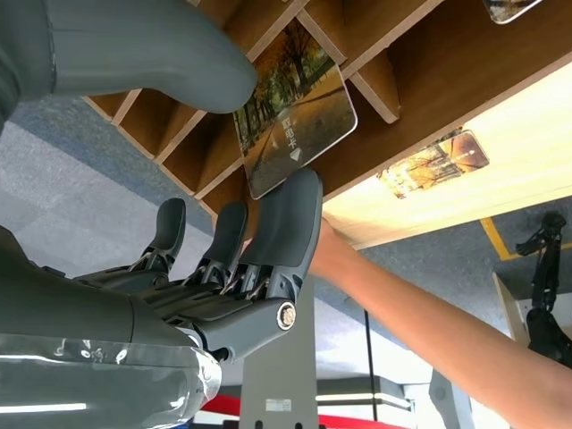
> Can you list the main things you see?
Robot fingers, picture cards, wooden compartments, a person's arm, carpet
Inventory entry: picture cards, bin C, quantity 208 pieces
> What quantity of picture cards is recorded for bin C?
The entry records 208 pieces in bin C.
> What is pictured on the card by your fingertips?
It shows an autumn scene with trees and fallen leaves, plus some white lettering.
> What is the depth value of the glossy card at (294, 105)?
It's about 137 mm away.
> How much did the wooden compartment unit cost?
I can't tell its price from what I see.
> Which is closer to where the photo was taken from, the wooden compartment box at (417, 54) or the spot at (393, 293)?
The wooden compartment box at (417, 54), by the look of it.
